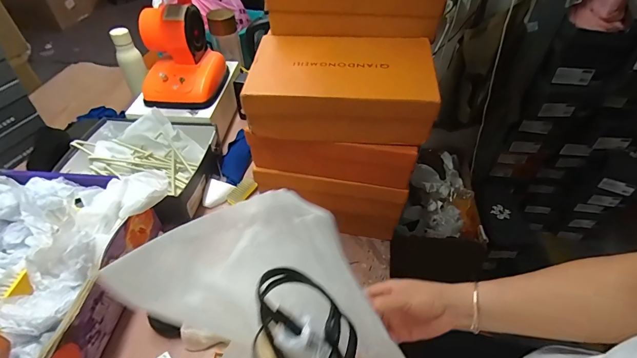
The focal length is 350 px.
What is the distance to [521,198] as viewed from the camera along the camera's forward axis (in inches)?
57.72

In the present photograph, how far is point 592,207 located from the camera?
140.2 cm

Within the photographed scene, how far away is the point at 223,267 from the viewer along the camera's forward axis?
282mm

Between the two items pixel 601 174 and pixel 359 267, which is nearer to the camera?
pixel 359 267

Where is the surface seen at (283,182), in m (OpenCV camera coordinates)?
(-0.066, 0.007, 0.658)

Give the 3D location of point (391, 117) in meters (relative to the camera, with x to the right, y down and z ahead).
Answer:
(0.106, -0.089, 0.504)

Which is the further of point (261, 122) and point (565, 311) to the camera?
point (261, 122)

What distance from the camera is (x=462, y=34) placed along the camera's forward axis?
42.48 inches

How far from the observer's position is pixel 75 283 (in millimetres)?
556

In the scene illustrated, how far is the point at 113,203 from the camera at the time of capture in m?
0.64

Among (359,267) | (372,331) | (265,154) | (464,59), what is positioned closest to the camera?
(372,331)

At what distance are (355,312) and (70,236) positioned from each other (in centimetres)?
52.9

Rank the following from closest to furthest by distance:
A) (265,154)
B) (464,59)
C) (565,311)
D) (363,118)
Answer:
(565,311) < (363,118) < (265,154) < (464,59)

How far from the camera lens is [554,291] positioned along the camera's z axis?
396mm

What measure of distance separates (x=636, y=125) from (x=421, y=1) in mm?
1075

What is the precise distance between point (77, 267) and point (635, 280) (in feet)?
2.43

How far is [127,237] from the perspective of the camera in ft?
2.06

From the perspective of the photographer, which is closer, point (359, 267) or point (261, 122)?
point (261, 122)

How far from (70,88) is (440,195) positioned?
1.34 metres

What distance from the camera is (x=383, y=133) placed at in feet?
1.75

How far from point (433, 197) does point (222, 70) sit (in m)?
0.85

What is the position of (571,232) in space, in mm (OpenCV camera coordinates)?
(1079, 229, 1486)

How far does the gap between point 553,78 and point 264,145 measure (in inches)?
38.52
